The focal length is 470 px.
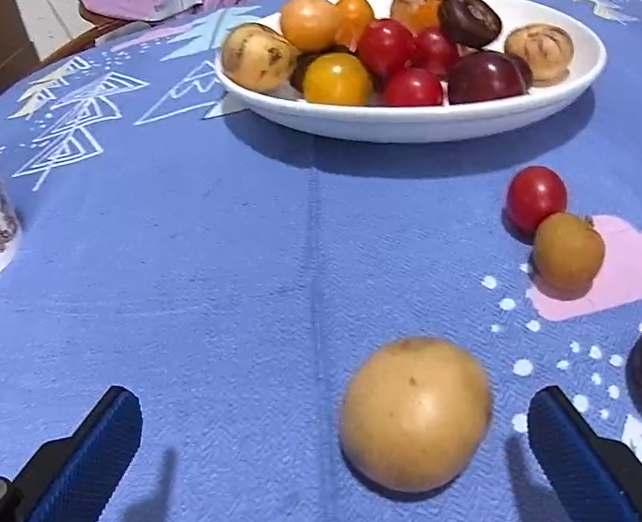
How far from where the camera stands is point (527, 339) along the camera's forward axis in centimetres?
15.1

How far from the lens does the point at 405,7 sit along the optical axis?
308 millimetres

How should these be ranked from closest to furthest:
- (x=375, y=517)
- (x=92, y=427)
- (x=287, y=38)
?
(x=92, y=427)
(x=375, y=517)
(x=287, y=38)

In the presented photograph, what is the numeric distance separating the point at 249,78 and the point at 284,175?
0.207ft

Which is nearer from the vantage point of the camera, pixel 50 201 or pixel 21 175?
pixel 50 201

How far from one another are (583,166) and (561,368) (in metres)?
0.122

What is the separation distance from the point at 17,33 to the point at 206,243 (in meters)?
1.324

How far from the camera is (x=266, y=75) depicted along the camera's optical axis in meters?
0.245

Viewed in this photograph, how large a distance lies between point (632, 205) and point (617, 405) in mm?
108

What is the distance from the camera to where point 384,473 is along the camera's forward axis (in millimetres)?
109

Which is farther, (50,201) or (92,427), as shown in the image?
(50,201)

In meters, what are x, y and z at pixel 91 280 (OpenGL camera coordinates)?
(-0.109, -0.009, -0.205)

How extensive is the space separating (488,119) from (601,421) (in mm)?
135

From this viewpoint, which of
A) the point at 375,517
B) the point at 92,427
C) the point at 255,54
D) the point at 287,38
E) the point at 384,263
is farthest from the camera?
the point at 287,38

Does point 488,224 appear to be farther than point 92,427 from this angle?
Yes

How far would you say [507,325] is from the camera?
157mm

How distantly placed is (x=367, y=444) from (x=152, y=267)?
13.6 cm

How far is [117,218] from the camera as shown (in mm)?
237

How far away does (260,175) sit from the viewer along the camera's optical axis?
242mm

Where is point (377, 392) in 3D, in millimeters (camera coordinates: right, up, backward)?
(14, -32, -112)

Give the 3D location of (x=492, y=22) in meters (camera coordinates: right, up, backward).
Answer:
(0.104, 0.145, -0.247)

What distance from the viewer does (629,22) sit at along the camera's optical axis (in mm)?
366

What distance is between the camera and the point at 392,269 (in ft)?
0.600
